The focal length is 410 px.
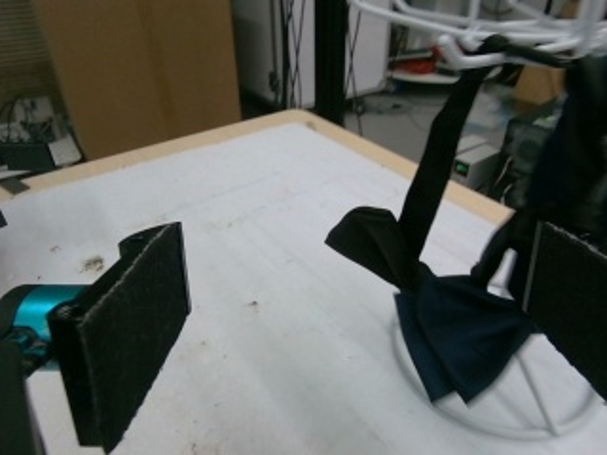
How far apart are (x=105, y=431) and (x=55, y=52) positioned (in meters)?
1.896

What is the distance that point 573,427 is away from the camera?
23.3 cm

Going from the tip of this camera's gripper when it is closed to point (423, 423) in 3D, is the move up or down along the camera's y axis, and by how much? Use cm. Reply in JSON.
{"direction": "down", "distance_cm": 11.0}

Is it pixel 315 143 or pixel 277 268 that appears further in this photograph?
pixel 315 143

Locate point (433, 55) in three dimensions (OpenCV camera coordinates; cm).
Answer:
(85.8, -113.2, 268.5)

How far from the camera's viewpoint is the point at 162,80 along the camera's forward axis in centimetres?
181.3

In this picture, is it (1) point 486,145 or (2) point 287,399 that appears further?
(1) point 486,145

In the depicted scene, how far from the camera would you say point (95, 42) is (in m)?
1.624

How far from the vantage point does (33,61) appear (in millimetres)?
2011

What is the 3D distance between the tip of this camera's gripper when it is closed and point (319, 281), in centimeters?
23.7

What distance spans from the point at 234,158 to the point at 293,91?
1207 millimetres

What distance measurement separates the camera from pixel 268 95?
228.8 centimetres

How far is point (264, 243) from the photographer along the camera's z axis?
391 millimetres

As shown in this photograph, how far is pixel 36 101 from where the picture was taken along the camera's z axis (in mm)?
1981

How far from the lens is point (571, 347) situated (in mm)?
82

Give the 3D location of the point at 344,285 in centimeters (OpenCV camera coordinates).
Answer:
(3.4, 4.8, 34.1)

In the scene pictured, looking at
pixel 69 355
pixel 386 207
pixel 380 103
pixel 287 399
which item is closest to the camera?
pixel 69 355

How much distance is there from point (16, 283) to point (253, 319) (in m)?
0.212

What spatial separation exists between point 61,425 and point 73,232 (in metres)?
0.218

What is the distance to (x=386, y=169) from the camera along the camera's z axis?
19.83 inches

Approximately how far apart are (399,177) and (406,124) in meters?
2.040

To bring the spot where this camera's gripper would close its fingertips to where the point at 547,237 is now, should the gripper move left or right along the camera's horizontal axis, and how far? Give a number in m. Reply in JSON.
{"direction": "right", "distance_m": 0.042}

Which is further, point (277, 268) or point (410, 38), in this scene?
point (410, 38)

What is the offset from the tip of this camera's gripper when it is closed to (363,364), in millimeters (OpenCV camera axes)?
(29, 87, 166)

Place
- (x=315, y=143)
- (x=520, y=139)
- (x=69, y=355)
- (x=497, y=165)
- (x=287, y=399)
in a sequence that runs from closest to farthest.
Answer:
(x=69, y=355), (x=287, y=399), (x=315, y=143), (x=520, y=139), (x=497, y=165)

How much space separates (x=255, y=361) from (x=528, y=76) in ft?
8.761

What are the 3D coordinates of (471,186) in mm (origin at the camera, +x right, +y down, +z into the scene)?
(667, -162, 1617)
